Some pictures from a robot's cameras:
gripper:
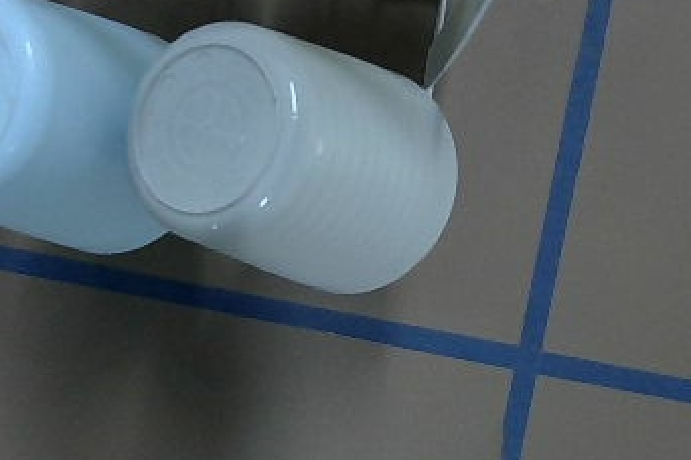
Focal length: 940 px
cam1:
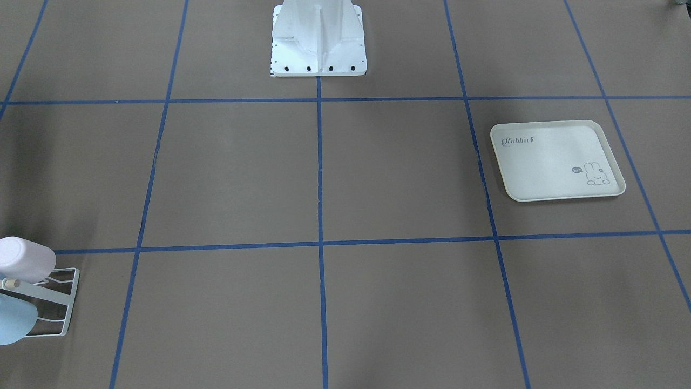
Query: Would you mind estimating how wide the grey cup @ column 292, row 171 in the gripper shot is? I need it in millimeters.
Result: About 62 mm across.
